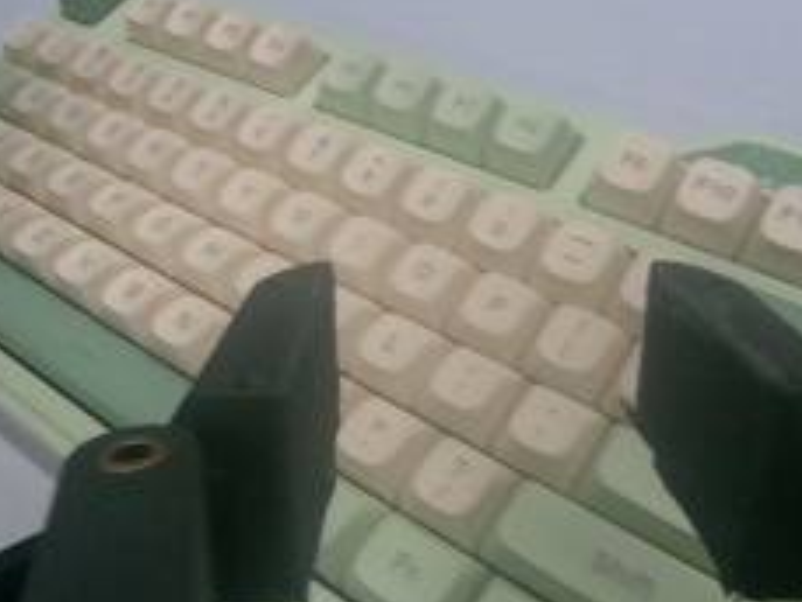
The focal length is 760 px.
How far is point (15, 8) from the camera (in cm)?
33.7
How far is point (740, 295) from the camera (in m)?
0.09
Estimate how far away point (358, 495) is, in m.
0.15
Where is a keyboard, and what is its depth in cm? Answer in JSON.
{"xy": [166, 148], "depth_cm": 21.1}
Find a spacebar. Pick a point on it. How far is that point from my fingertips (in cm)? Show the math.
Where the fingertips would meet: at (497, 373), depth ≈ 11.2 cm
Spacebar: at (110, 376), depth ≈ 17.1 cm
Ahead = object depth − fingertip depth = 17.1 − 11.2 = 5.9 cm
Right of the fingertips ≈ -8.2 cm
Down from the fingertips ≈ 0.4 cm
Total distance = √(ahead² + right² + down²) = √(5.9² + (-8.2)² + 0.4²) = 10.1 cm
